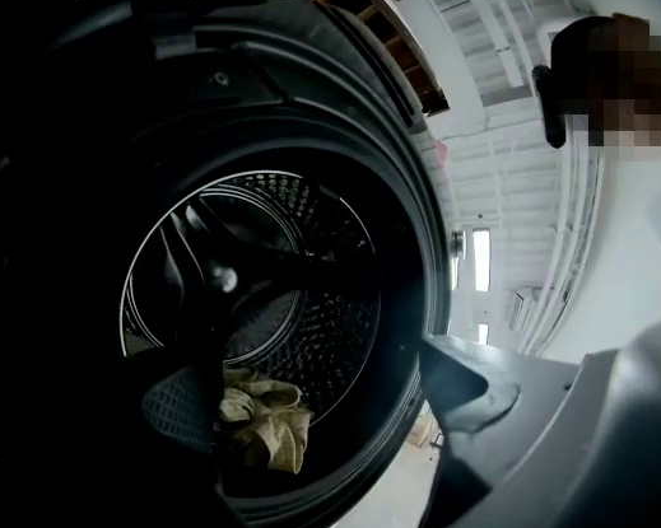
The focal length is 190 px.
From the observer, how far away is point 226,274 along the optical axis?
508mm

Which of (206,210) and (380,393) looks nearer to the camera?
(380,393)

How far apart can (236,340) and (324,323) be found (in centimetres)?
27.3

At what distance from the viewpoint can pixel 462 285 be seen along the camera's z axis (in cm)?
293.4

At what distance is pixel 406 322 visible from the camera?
0.956 feet

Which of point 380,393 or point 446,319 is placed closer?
point 380,393

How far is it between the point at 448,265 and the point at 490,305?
4002mm

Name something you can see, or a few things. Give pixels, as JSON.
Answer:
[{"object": "cloth", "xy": [287, 438]}]

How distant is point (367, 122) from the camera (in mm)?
159

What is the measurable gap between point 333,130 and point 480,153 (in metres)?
2.19

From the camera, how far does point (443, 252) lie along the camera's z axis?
0.29m

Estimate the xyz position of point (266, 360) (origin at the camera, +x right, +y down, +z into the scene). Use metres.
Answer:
(-0.188, 0.295, 0.535)

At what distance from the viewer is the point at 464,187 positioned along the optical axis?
1831 mm

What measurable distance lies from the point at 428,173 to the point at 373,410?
0.36m

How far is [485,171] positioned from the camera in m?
1.54

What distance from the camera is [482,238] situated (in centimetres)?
186.5

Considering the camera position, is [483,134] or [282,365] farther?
[483,134]

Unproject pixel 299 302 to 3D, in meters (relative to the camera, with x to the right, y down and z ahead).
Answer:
(-0.097, 0.123, 0.604)
